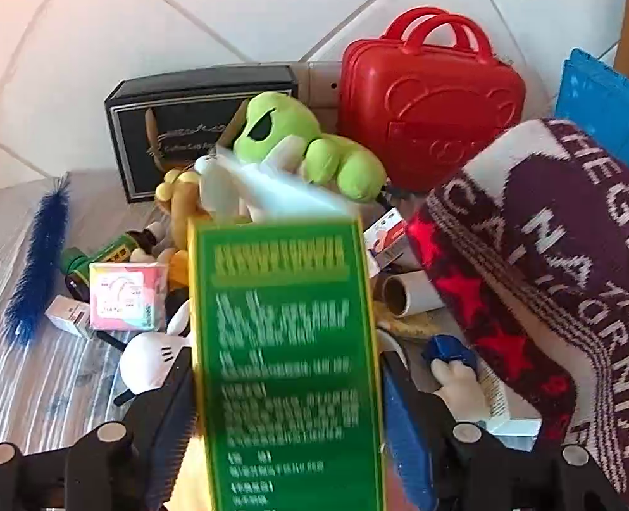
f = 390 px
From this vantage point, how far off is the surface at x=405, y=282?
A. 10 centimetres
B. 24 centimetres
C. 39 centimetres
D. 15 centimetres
C. 39 centimetres
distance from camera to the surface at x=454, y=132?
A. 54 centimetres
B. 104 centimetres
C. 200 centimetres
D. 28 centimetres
A. 54 centimetres
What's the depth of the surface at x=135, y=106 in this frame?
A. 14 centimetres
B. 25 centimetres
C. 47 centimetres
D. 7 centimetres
C. 47 centimetres
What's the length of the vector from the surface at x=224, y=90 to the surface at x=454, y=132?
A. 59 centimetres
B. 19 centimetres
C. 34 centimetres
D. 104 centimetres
C. 34 centimetres
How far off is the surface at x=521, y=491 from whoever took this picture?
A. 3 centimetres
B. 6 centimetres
B. 6 centimetres
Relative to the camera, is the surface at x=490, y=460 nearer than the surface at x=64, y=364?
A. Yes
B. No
A. Yes
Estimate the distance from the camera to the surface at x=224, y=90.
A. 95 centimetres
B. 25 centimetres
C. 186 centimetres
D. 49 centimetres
D. 49 centimetres
